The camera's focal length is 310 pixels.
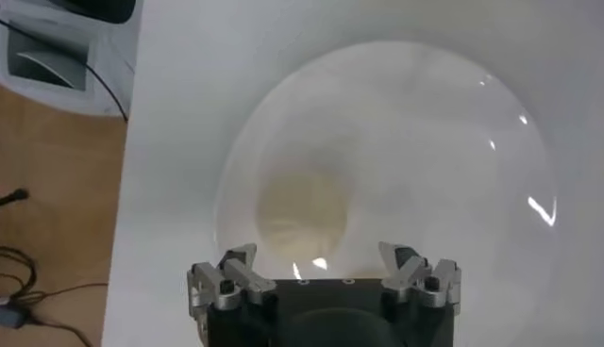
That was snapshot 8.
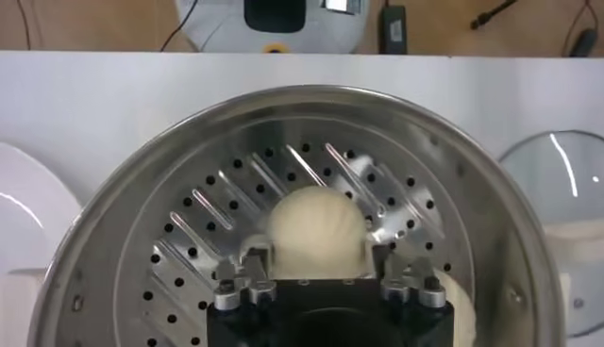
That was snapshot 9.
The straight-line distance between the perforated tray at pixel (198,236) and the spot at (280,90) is 5.0 inches.
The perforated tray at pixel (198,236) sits 9.0 inches from the camera.
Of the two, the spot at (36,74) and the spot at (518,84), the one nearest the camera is the spot at (36,74).
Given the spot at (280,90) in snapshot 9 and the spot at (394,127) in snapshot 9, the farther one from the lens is the spot at (394,127) in snapshot 9.
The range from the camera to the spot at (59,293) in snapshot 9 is 6.0 inches.
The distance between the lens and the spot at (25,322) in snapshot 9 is 13.5 inches.
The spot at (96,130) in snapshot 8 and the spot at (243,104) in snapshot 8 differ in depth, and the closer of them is the spot at (243,104) in snapshot 8.
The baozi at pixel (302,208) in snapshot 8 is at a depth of 11.0 inches.
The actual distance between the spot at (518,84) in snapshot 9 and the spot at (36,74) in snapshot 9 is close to 23.6 inches.
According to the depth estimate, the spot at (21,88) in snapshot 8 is 28.5 inches from the camera.
